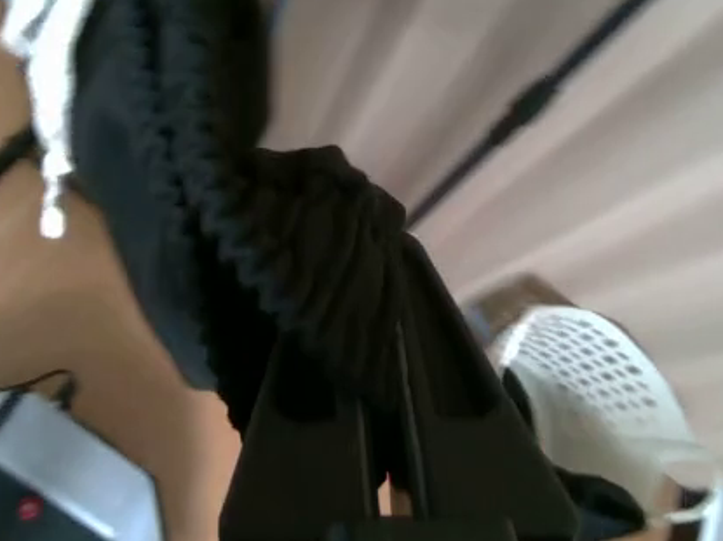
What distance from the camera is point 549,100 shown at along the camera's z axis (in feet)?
1.835

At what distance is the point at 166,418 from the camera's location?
1.133 meters

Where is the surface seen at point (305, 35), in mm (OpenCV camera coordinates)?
(-91, -381, 907)

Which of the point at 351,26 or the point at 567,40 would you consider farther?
the point at 351,26

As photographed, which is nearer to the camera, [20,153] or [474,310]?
[20,153]

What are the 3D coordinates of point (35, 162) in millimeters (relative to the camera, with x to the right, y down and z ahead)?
(-724, -241, 1198)

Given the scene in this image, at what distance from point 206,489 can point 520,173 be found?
853 mm

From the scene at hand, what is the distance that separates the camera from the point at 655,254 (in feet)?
3.169

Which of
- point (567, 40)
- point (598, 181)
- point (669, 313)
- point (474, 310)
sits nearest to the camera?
point (567, 40)

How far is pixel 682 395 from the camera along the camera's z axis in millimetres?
1211

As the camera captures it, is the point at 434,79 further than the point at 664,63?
Yes

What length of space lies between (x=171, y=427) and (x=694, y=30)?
1079 millimetres

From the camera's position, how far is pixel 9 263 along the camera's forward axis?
1121mm

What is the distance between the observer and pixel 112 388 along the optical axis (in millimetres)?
1114

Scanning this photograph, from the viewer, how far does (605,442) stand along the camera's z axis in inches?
50.78

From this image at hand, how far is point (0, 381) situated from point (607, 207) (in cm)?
112.7

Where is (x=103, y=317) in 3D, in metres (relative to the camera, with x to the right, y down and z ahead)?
(-0.544, 0.099, 1.155)

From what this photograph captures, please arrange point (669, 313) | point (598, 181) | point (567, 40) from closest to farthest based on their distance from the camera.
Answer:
point (567, 40) → point (598, 181) → point (669, 313)

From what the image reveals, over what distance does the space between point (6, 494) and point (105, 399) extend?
0.323m

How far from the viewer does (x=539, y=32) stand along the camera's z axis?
736mm

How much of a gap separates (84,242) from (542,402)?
113.7 cm

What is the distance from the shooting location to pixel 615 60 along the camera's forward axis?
2.473 ft

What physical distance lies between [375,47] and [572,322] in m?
0.707
